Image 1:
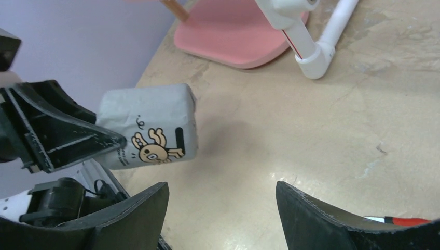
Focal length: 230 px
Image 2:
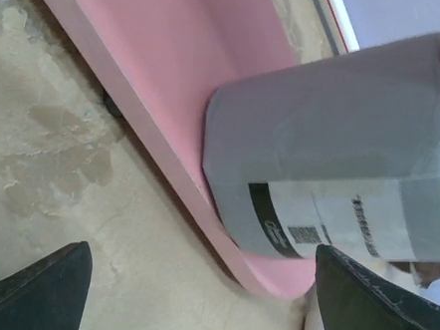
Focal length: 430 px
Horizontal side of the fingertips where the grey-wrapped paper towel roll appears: right
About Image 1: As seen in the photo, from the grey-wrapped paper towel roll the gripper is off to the right.
